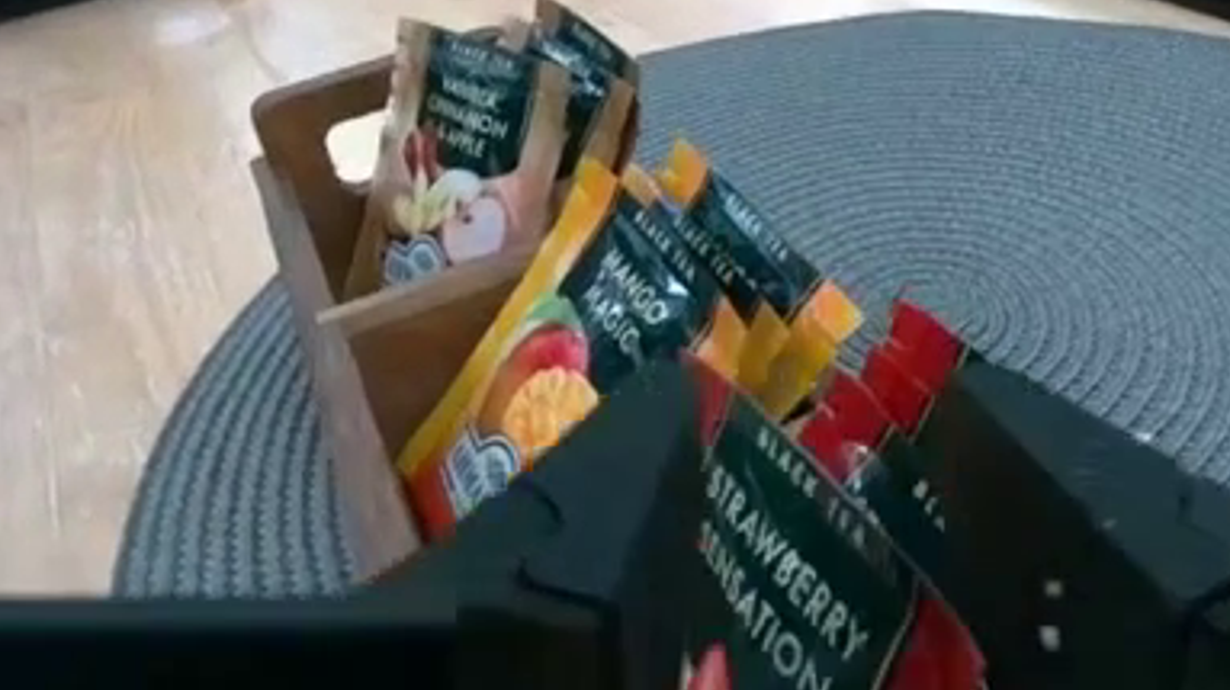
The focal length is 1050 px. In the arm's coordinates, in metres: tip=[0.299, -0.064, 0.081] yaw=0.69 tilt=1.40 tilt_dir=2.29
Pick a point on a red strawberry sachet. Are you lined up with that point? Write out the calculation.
Red strawberry sachet: pixel (778, 592)
Spot straight below the gripper: (835, 514)
Offset right in the picture ≈ -0.008 m
Offset up in the picture ≈ -0.005 m
Picture right, in the arm's axes = (cos(yaw), sin(yaw)) = (cos(0.69), sin(0.69)) = (0.771, 0.637)
Picture up, in the arm's axes = (-sin(yaw), cos(yaw)) = (-0.637, 0.771)
Move = offset right × picture right + offset up × picture up = -0.008 × (0.771, 0.637) + (-0.005) × (-0.637, 0.771) = (-0.003, -0.009) m
Goal = tip + move = (0.299, -0.064) + (-0.003, -0.009) = (0.296, -0.073) m
Distance to move = √((-0.003)² + (-0.009)²) = 0.009 m
Lined up (within 0.02 m)? 0.009 < 0.02, so yes
